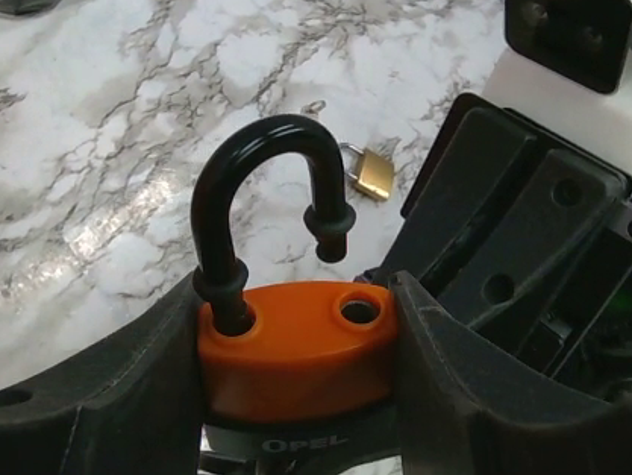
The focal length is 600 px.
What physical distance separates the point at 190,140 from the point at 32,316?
155mm

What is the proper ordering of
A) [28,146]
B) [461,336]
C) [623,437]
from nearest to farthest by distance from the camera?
[623,437] < [461,336] < [28,146]

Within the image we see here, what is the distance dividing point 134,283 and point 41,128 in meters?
0.109

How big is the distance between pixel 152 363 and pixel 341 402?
45mm

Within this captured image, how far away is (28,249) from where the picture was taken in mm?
336

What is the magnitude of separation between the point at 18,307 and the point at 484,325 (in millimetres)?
260

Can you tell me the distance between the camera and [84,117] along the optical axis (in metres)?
0.375

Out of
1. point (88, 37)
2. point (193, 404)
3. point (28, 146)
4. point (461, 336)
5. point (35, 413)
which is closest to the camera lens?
point (35, 413)

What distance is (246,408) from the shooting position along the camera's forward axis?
0.401 ft

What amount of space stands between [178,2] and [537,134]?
34.5 centimetres

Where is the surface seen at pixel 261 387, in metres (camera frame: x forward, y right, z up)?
(0.119, -0.011, -0.030)

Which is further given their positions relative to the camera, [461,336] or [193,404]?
[193,404]

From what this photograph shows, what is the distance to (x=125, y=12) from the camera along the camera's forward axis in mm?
412

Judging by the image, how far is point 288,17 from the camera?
49.9 cm

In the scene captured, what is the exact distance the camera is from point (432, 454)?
8.8 cm

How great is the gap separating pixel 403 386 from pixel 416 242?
0.228ft

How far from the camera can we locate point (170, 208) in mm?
391

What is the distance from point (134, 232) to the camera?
0.373 meters

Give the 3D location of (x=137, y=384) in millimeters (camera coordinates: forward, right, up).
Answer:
(87, -26, -21)

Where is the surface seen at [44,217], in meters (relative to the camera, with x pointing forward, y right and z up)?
(0.346, -0.157, 0.012)

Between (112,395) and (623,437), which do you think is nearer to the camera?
(623,437)

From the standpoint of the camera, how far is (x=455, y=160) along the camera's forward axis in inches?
7.14

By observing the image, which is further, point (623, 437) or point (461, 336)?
point (461, 336)
